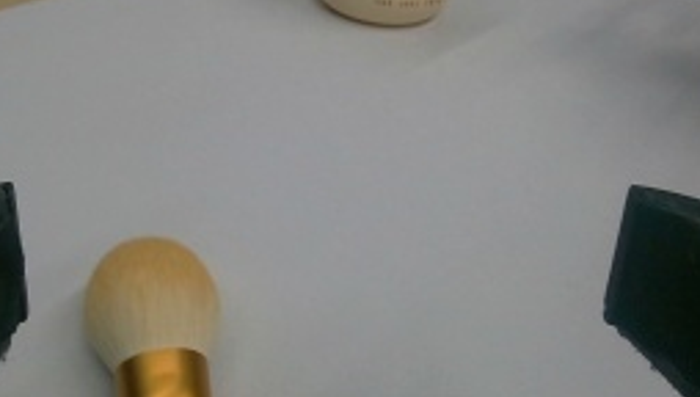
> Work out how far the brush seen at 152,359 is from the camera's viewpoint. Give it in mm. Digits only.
181
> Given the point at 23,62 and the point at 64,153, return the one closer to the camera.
point at 64,153
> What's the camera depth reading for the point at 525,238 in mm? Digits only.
291
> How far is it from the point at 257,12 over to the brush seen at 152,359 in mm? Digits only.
313
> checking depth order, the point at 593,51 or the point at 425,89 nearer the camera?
point at 425,89
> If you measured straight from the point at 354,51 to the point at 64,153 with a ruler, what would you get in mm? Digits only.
205
